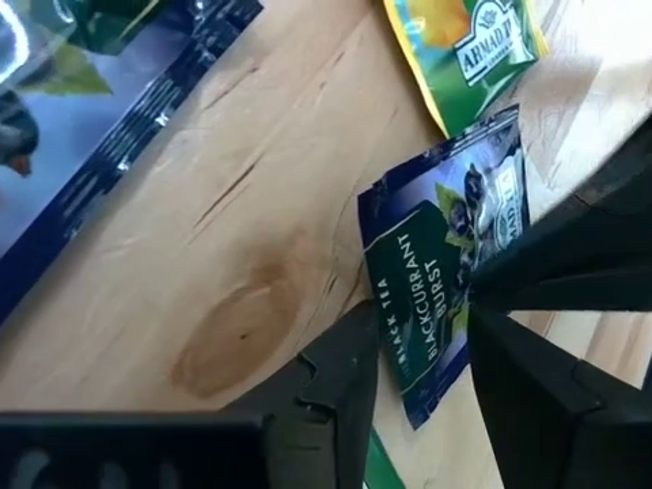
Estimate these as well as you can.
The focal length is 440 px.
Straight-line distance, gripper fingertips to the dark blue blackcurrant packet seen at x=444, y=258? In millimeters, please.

17

